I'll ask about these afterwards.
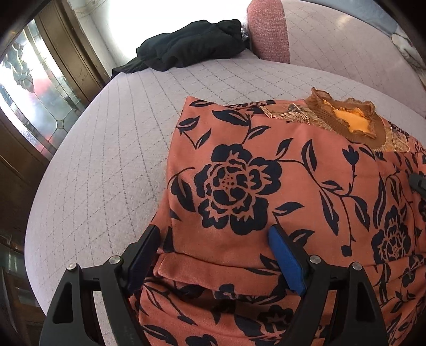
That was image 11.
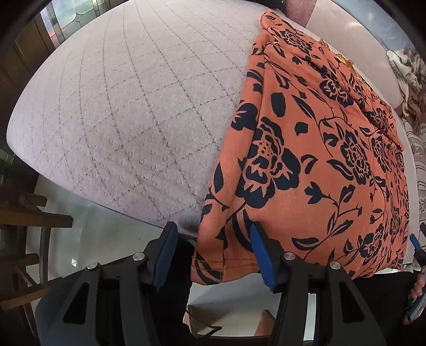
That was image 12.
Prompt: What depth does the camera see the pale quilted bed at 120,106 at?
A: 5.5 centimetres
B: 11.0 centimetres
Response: B

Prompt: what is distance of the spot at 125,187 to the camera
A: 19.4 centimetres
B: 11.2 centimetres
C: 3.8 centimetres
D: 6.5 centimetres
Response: B

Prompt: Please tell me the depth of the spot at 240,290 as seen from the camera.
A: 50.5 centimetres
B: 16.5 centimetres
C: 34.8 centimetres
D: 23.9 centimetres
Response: A

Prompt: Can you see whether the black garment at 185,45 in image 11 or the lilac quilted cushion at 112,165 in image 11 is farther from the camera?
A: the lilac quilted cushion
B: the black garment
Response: B

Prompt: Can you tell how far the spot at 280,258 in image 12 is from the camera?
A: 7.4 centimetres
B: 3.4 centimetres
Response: A

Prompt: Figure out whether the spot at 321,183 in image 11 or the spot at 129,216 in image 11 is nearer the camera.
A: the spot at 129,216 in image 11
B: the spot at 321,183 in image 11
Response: B

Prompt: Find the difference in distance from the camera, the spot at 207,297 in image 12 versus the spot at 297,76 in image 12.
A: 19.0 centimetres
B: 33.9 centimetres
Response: B

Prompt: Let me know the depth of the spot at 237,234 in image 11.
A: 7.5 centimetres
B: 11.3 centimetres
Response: B

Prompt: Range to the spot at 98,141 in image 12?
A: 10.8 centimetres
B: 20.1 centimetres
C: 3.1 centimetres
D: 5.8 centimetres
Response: A

